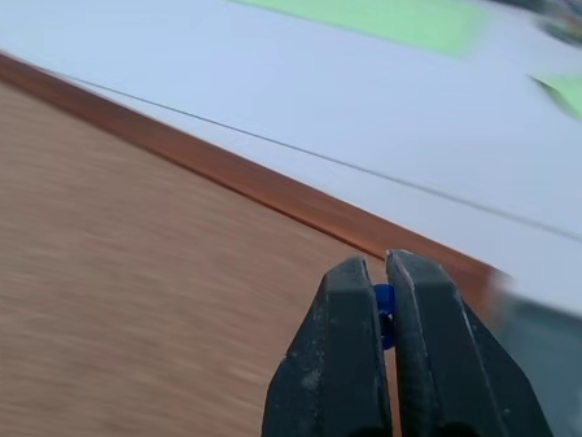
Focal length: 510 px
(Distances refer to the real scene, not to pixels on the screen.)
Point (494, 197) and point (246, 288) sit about 5.0 inches from each other.
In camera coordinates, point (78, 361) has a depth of 6.1 inches.
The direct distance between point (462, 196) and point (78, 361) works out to 6.7 inches.
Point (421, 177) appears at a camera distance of 9.5 inches.
